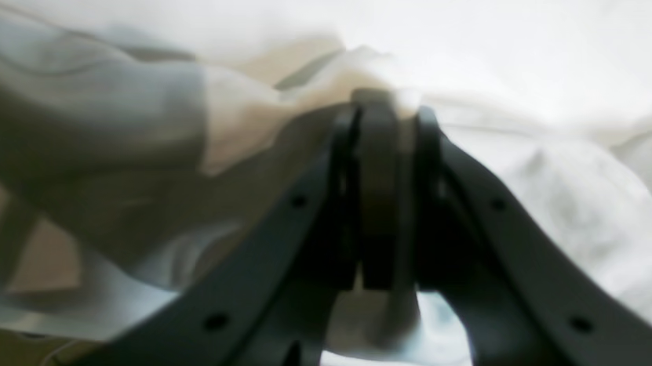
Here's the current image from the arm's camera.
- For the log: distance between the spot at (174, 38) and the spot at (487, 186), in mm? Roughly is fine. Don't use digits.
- ninety-five millimetres
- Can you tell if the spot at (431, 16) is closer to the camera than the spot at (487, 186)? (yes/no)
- no
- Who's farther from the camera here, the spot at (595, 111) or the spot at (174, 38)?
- the spot at (595, 111)
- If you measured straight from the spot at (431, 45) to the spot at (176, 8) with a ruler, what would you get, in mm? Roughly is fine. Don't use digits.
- seventy-seven millimetres
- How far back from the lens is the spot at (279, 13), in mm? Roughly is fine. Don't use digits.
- one hundred twenty-nine millimetres
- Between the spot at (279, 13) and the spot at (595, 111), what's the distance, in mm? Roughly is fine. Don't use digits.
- one hundred twenty-six millimetres
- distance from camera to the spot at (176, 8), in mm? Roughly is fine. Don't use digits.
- one hundred twenty-four millimetres
